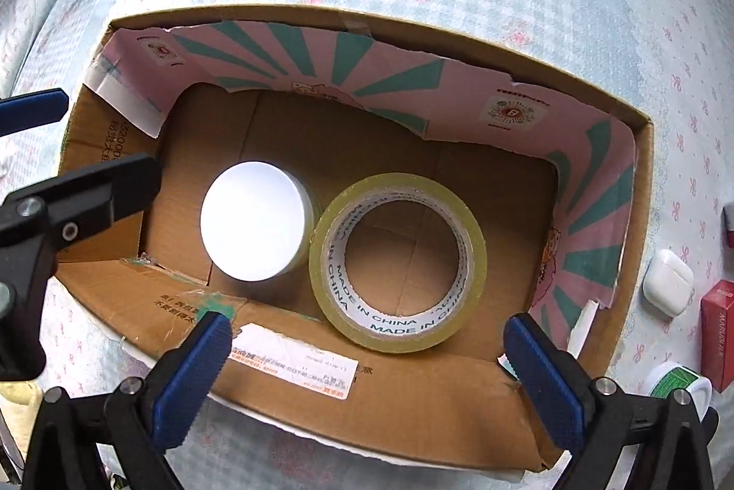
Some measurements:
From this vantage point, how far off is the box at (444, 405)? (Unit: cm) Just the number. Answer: 13.9
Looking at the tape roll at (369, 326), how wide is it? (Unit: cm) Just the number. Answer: 9.4
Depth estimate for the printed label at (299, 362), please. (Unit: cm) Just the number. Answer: 15.1
